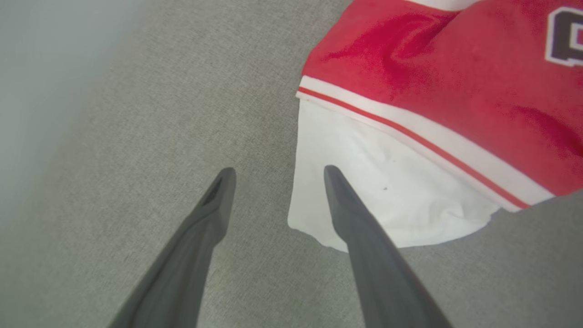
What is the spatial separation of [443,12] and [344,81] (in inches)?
3.01

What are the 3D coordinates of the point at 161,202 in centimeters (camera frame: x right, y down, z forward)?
(-10.9, 3.8, 18.4)

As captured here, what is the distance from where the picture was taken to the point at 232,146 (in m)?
0.182

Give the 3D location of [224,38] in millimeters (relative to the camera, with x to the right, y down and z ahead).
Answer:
(-60, -107, 198)

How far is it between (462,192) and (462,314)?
0.101 m

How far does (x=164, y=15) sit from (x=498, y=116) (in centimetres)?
28.4

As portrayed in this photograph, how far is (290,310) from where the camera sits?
0.533 feet

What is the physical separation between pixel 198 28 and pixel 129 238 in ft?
0.654

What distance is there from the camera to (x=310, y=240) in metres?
0.166

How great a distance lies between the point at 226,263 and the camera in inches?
6.71

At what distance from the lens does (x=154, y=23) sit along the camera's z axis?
21.8 cm

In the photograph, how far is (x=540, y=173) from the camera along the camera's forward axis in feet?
0.328

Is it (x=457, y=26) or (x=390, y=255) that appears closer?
(x=390, y=255)

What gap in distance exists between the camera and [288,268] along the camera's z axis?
16.6cm

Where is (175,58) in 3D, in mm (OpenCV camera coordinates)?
(-108, -92, 204)

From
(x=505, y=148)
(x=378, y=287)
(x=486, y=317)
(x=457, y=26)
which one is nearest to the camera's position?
(x=378, y=287)

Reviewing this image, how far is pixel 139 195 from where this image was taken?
0.188 m

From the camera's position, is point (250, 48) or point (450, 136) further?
point (250, 48)

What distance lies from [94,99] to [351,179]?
261 millimetres

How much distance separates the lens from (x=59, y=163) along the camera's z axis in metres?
0.213

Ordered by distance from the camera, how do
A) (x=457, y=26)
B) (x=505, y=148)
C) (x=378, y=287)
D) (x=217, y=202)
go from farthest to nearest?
(x=457, y=26) > (x=505, y=148) > (x=217, y=202) > (x=378, y=287)

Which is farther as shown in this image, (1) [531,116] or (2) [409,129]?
(2) [409,129]

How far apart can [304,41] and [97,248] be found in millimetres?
256
